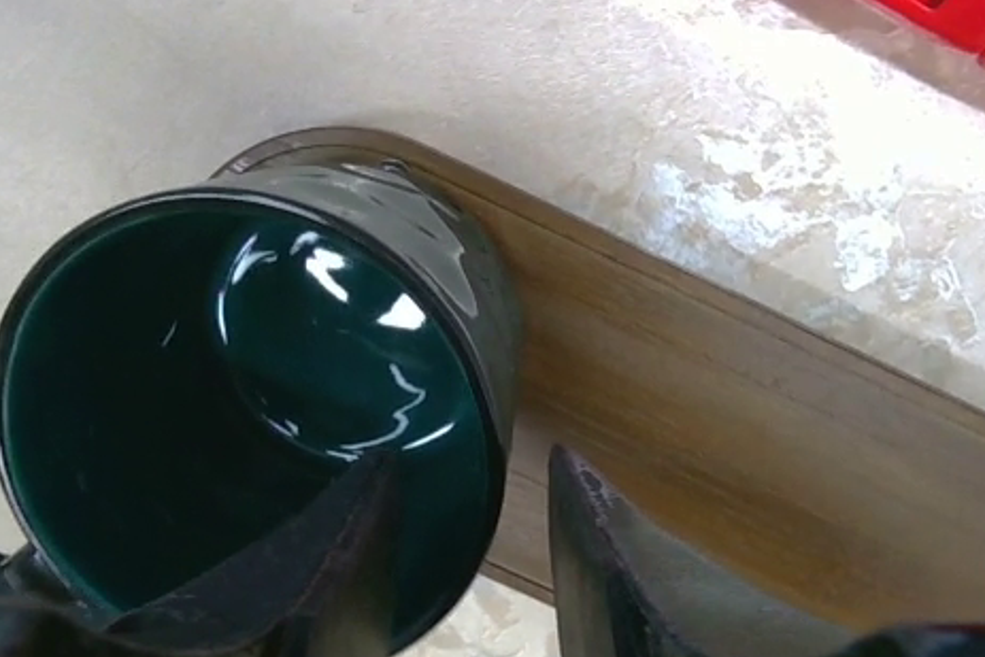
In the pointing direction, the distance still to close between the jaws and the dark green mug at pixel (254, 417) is 3.7cm.
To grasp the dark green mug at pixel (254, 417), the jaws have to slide left.
